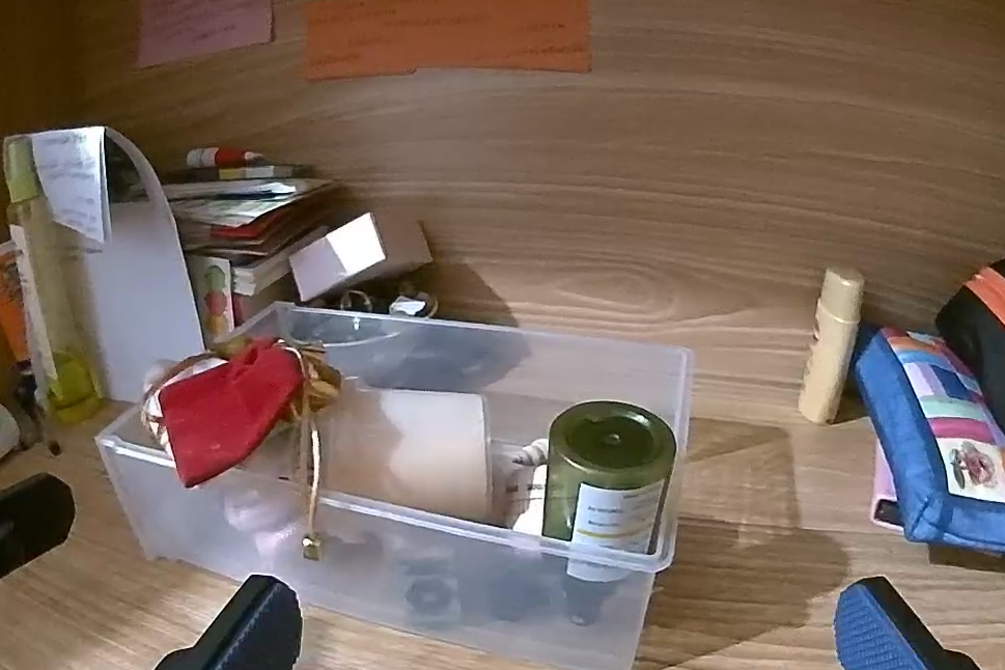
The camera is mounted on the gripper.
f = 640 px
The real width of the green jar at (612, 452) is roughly 3.8 centimetres.
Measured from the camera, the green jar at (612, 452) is 20.2 centimetres away.
